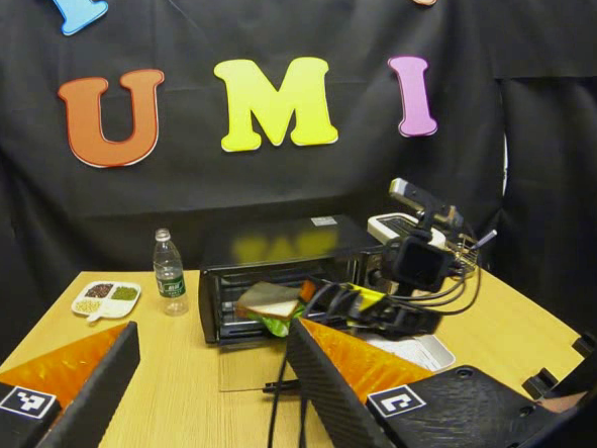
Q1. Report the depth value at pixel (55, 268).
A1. 77.6 cm

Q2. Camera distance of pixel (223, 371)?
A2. 48.0 cm

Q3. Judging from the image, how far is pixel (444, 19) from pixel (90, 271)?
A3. 146.2 cm

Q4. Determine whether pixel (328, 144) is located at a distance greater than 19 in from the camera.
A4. Yes

